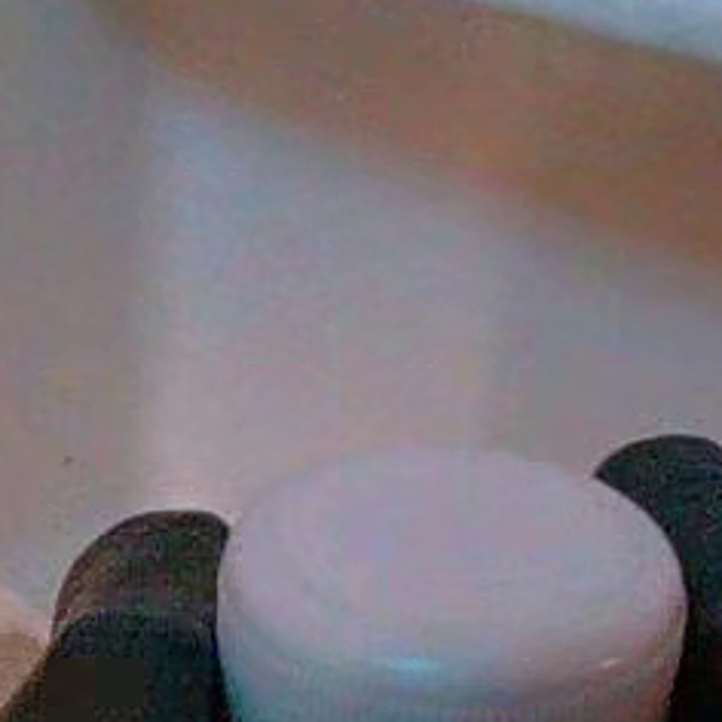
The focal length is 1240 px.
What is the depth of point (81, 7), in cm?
28.2
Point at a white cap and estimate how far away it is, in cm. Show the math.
Location: (451, 625)
Opposite edges: (227, 682), (668, 682)
Span in pixels = 668 - 227 = 441 px
True span ≈ 2.5 cm
Distance = focal length · true span / span in pixels = 1240 · 2.5 / 441 = 7.0 cm
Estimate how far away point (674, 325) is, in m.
0.24
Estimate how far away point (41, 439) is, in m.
0.34
